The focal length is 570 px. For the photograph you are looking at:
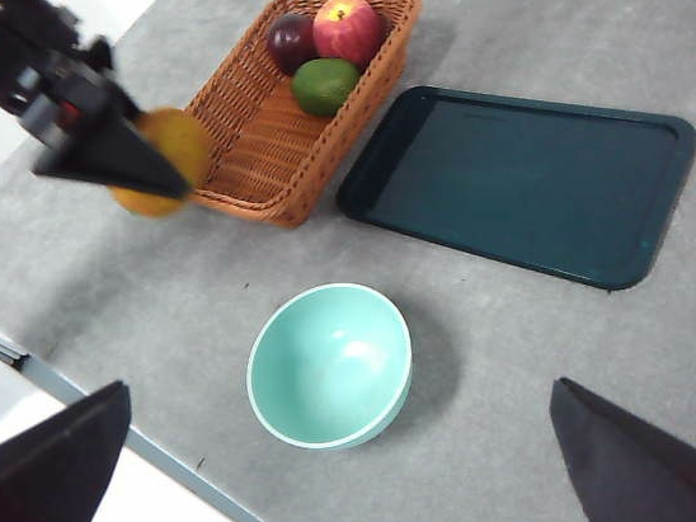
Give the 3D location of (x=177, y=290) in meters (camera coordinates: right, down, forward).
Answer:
(-0.164, 0.028, 0.548)

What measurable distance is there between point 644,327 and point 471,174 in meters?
0.19

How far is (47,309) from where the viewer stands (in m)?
0.59

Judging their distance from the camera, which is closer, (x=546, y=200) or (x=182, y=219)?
(x=546, y=200)

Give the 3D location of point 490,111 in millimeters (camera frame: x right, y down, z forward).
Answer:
(131, -138, 530)

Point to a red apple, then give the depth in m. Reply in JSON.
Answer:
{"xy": [348, 26], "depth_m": 0.552}

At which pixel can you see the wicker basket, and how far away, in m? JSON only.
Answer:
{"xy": [294, 109], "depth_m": 0.615}

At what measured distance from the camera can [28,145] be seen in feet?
2.57

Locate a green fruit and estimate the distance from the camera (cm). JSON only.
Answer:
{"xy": [324, 85], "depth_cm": 54.5}

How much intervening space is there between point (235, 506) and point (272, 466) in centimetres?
3.9

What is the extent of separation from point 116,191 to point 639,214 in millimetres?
376

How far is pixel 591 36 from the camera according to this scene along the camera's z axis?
54.1cm

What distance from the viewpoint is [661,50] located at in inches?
19.90

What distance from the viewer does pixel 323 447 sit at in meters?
0.36

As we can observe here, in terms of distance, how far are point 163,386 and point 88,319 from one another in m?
0.13

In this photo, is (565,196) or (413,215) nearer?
(565,196)

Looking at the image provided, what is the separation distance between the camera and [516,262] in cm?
44.0

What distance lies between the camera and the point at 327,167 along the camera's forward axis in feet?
1.74

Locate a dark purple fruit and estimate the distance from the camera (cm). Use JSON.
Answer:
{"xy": [294, 41], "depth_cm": 59.0}

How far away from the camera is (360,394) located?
42.6cm

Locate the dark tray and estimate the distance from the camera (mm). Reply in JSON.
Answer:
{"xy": [521, 180], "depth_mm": 478}
